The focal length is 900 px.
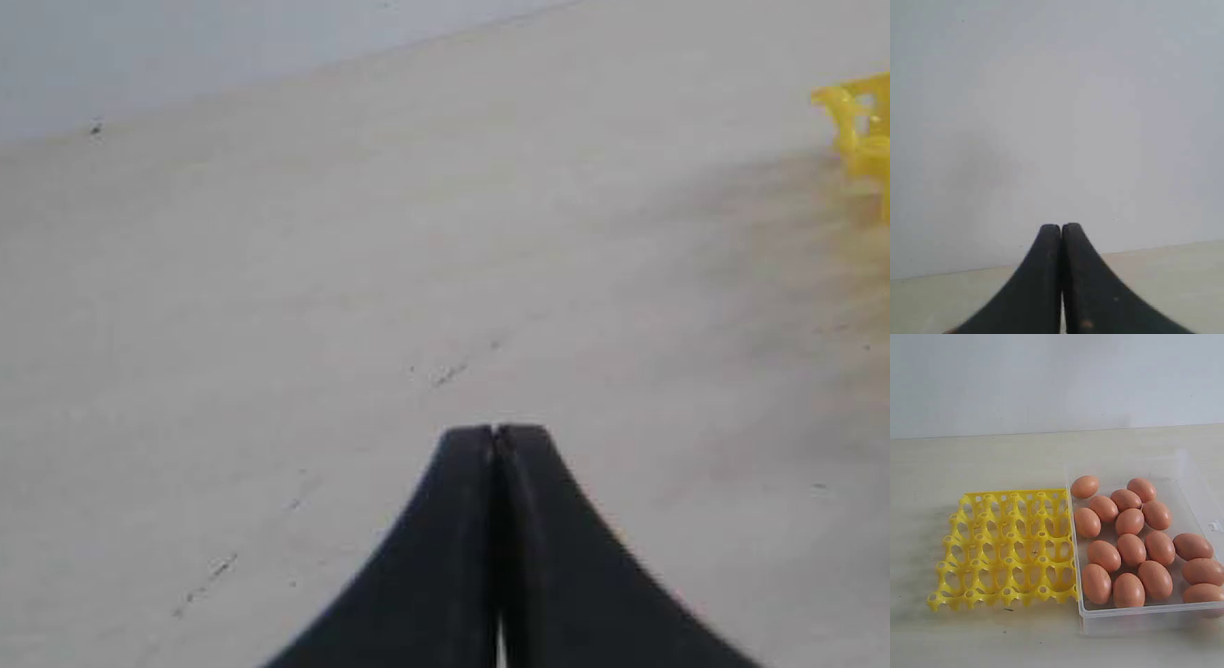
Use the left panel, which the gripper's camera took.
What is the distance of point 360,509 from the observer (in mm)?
334

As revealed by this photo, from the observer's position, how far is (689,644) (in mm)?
71

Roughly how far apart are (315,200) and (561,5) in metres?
0.258

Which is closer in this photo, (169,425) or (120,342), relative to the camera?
(169,425)

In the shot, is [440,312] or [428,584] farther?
[440,312]

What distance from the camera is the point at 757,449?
0.311 meters

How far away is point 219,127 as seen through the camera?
24.17 inches

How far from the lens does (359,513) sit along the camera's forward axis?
0.333 metres

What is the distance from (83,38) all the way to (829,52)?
1.592 feet

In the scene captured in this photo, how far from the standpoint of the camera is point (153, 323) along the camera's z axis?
0.456m

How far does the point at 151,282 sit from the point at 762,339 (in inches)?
12.21

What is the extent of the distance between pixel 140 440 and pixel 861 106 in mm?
341

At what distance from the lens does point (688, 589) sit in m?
0.261

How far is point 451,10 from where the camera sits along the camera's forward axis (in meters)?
0.631

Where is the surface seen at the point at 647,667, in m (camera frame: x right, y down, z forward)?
(0.015, 0.024, 0.068)

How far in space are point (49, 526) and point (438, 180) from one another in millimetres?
250

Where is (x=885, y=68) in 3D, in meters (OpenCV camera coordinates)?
(0.240, -0.144, 0.478)

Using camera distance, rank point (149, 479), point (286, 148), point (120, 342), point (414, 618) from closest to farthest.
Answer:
1. point (414, 618)
2. point (149, 479)
3. point (120, 342)
4. point (286, 148)

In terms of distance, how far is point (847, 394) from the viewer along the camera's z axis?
0.319 m

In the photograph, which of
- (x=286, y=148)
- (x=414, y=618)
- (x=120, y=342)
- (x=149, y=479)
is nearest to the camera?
(x=414, y=618)

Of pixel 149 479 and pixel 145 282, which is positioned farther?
pixel 145 282

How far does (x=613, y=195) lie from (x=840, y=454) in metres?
0.186

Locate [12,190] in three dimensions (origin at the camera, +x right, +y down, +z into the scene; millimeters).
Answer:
(-286, -96, 611)
